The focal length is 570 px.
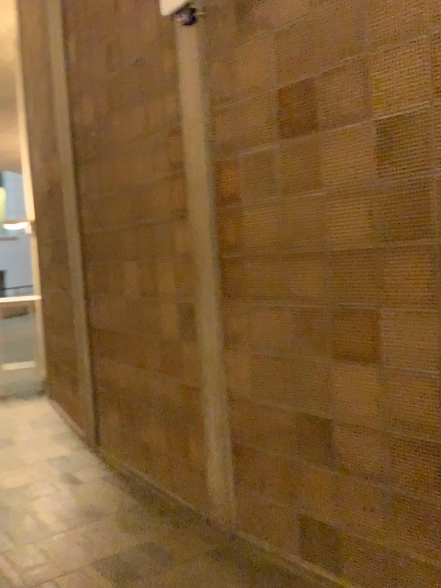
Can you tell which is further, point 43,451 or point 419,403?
point 43,451

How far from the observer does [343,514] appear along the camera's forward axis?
2562mm

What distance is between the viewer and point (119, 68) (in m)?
3.74

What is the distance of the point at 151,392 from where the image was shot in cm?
378

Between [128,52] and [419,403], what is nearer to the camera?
[419,403]

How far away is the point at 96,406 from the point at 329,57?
10.9 ft

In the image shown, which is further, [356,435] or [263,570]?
[263,570]

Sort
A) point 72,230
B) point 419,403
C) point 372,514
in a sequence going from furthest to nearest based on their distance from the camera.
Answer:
point 72,230 → point 372,514 → point 419,403

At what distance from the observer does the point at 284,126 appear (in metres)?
2.61

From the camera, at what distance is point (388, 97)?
222 cm

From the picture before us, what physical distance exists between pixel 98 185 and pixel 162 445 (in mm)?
1920

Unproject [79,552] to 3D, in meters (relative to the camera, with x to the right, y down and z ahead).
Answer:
(-0.76, 1.40, 3.10)

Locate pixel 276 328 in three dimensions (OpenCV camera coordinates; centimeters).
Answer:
(27, 17, 277)

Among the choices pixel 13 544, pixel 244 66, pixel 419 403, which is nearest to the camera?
pixel 419 403

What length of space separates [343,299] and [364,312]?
12 cm

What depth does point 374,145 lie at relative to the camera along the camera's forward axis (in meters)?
2.28

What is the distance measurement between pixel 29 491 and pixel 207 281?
2.13 m

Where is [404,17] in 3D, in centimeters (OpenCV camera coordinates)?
(68, -102, 214)

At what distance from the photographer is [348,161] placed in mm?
2379

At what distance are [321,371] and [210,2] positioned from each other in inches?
75.6

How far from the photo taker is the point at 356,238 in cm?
239

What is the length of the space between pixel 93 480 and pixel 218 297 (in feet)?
6.36

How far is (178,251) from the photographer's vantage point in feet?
10.9
